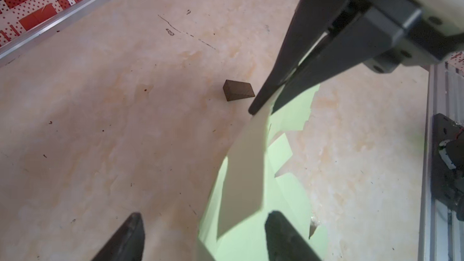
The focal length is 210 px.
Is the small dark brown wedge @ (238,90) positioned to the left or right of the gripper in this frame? Right
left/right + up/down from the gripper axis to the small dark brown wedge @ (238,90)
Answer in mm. Right by 65 millimetres / down by 70 millimetres
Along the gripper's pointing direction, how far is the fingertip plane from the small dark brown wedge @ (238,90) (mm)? 300 millimetres
